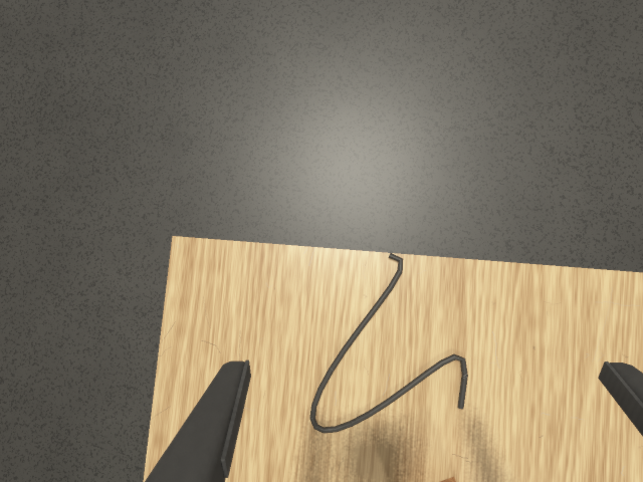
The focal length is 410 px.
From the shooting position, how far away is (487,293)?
32.6cm

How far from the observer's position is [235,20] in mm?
369

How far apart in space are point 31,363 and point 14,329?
0.109ft

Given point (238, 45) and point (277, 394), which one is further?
point (238, 45)

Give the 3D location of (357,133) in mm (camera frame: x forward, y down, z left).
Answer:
(349, -91, -30)

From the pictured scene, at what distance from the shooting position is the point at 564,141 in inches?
13.07

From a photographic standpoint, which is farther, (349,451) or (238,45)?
(238,45)

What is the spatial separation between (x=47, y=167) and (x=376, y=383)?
344 millimetres

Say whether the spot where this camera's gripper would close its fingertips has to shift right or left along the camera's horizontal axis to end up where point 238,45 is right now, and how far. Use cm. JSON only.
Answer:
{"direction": "left", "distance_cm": 10.2}

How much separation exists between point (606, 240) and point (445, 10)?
0.230 metres

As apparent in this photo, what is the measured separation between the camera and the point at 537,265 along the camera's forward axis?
324 mm

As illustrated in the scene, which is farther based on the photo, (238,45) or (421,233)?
(238,45)

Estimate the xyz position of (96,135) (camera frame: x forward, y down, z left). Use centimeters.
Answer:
(37.1, -9.5, 20.2)

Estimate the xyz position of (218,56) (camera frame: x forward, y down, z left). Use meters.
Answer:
(0.367, -0.164, 0.092)

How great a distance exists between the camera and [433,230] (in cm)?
33.5

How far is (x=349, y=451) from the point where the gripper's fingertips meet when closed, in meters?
0.246

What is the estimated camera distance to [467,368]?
1.055ft

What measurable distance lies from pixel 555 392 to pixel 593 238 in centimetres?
12.2

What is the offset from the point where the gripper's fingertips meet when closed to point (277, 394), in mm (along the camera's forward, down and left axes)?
(218, 88, 64)

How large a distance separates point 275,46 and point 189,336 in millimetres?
261

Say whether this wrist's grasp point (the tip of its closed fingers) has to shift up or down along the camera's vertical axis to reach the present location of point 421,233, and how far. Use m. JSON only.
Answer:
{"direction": "up", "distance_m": 0.042}

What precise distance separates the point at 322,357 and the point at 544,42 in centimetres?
31.7

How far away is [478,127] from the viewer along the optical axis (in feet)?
1.114

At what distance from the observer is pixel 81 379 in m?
0.350

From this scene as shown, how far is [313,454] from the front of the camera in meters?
0.326
